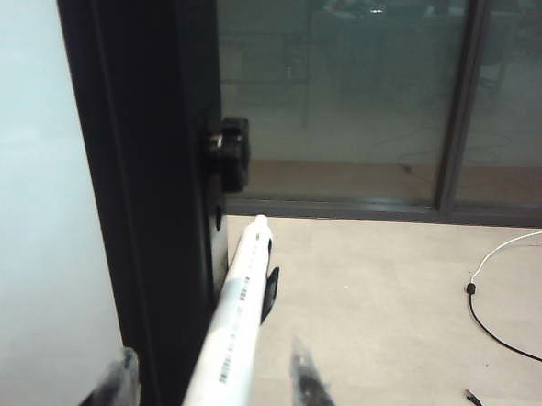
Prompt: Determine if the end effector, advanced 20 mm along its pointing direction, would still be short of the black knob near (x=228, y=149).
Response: yes

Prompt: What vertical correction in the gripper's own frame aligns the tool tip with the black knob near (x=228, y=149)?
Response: up by 34 mm

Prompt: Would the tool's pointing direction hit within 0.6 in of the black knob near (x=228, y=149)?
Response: no

